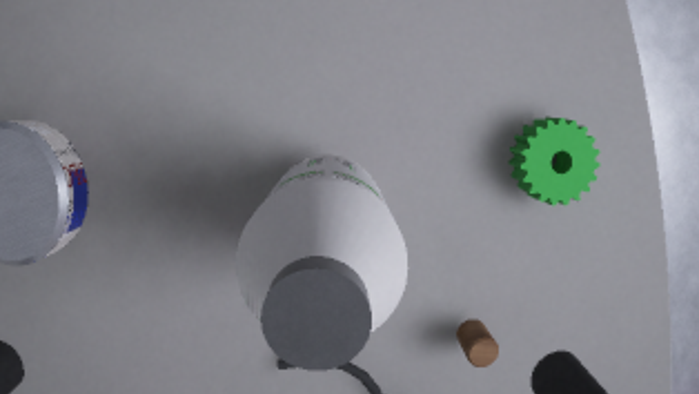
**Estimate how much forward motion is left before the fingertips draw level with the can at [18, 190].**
0.191m

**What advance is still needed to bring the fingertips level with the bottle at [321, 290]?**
0.049m

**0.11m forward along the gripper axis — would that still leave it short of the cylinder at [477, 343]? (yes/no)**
yes

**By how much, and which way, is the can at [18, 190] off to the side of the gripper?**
left: 0.161m

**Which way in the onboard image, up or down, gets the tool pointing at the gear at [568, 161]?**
up

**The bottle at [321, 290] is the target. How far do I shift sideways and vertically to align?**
right: 0.010m; up: 0.001m

